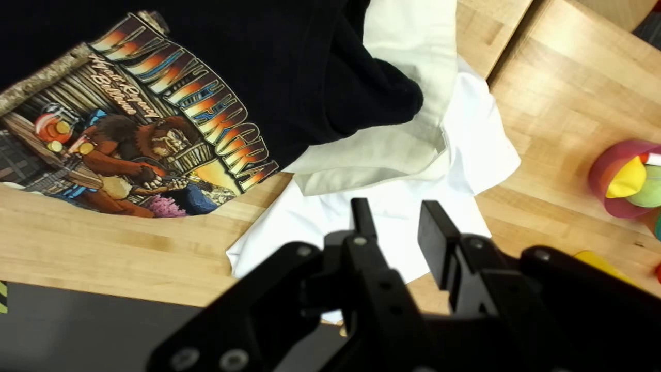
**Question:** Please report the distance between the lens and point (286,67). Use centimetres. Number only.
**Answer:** 31.2

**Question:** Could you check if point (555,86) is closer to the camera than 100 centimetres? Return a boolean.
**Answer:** True

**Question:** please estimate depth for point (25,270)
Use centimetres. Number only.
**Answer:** 48.9

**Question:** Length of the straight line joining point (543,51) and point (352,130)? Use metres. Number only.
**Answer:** 0.311

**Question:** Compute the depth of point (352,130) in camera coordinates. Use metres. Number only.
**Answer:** 0.354

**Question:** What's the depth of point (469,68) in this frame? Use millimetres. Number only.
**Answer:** 471

